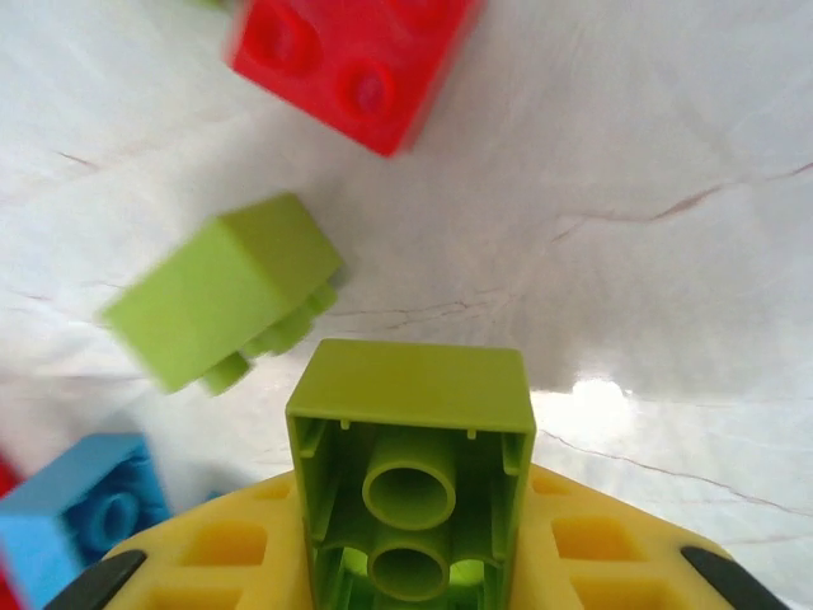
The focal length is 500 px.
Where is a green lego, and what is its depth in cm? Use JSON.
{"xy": [410, 435], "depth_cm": 7.1}
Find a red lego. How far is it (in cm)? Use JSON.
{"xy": [362, 64], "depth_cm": 7.7}
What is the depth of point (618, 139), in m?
0.09
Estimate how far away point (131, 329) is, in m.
0.09
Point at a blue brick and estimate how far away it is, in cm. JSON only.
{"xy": [97, 494], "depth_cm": 12.5}
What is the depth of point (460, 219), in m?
0.10
